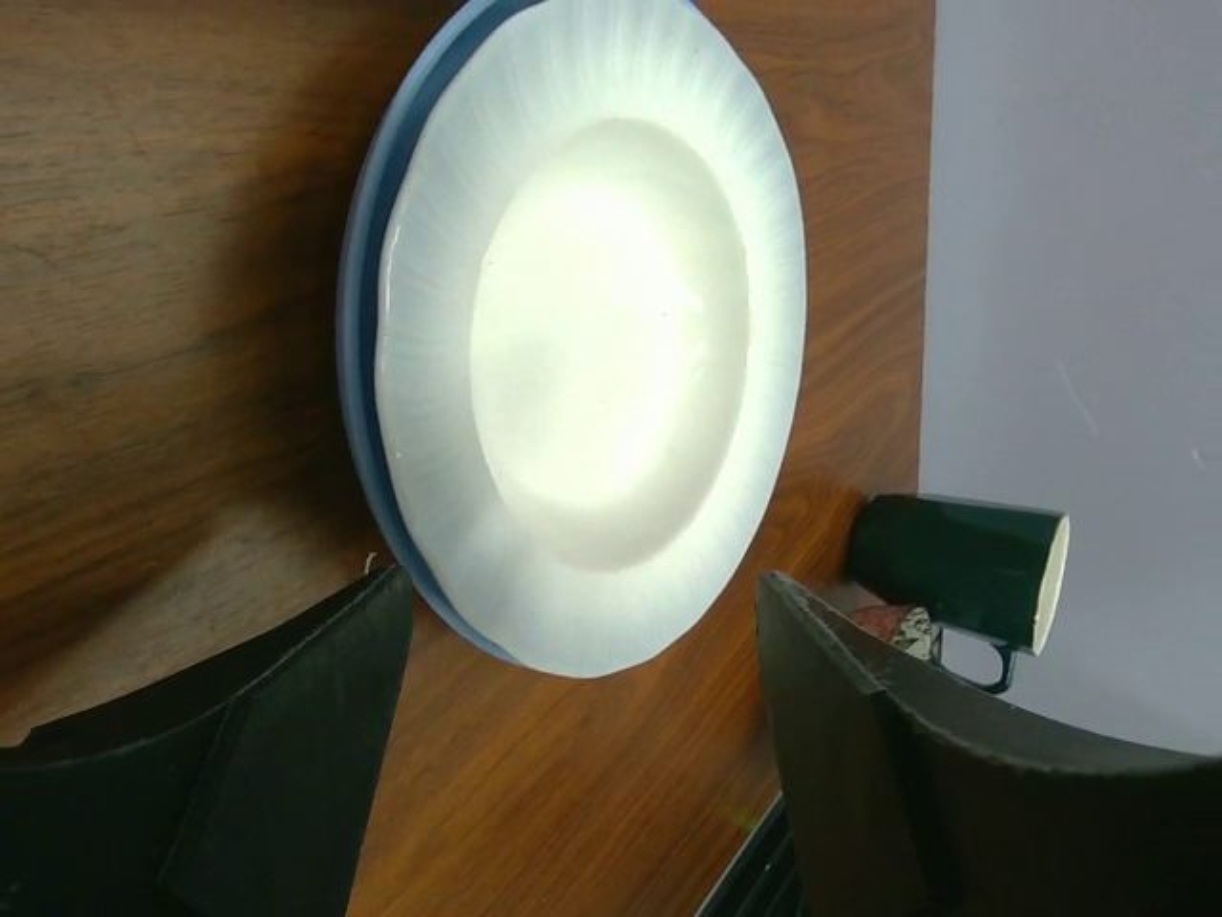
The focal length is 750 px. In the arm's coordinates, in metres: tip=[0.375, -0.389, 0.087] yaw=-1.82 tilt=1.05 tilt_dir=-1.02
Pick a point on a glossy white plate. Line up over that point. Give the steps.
Glossy white plate: at (592, 329)
Spot straight below the gripper: (475, 557)
Offset right in the image: about 0.063 m
Offset up in the image: about 0.051 m
Image right, in the arm's axes = (cos(yaw), sin(yaw)) = (cos(-1.82), sin(-1.82)) = (-0.247, -0.969)
Image up, in the arm's axes = (-sin(yaw), cos(yaw)) = (0.969, -0.247)
Move = offset right * image right + offset up * image up = 0.063 * (-0.247, -0.969) + 0.051 * (0.969, -0.247) = (0.034, -0.074) m
Goal = tip + move = (0.375, -0.389) + (0.034, -0.074) = (0.409, -0.463) m
Length of the move = sqrt(0.034^2 + (-0.074)^2) = 0.081 m
Already lined up (within 0.02 m)? 0.081 >= 0.02, so no
